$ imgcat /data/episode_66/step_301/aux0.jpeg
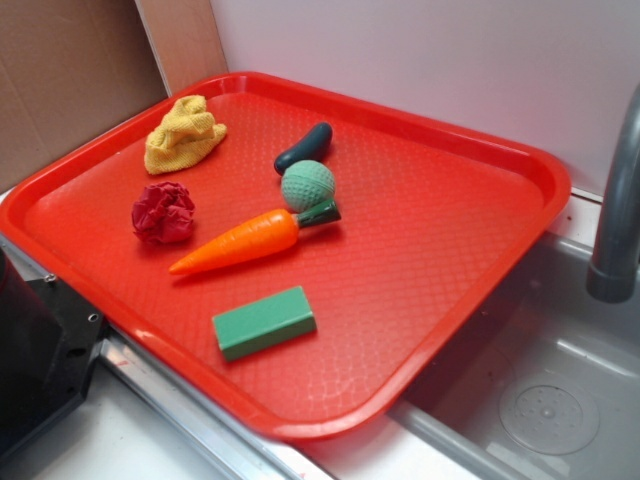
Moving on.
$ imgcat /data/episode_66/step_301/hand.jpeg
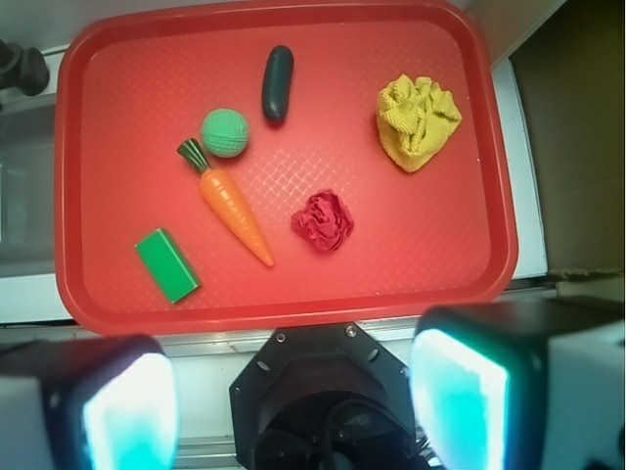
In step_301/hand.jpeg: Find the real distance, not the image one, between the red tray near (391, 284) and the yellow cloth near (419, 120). The real-world distance between the red tray near (391, 284) and the yellow cloth near (419, 120) is approximately 13.8 centimeters.
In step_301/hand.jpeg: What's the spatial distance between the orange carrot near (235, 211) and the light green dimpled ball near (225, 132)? The actual distance between the orange carrot near (235, 211) and the light green dimpled ball near (225, 132) is close to 6.4 centimeters.
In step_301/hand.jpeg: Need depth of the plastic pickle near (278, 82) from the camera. The distance between the lens and the plastic pickle near (278, 82) is 27.6 centimeters.
